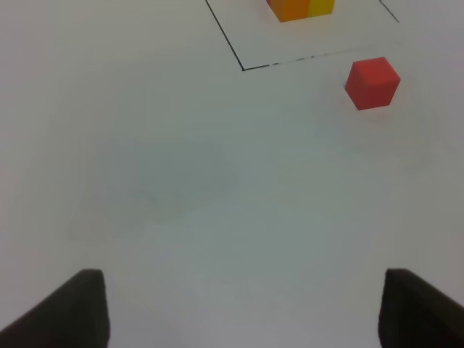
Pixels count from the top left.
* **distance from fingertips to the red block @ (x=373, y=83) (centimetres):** 39.8
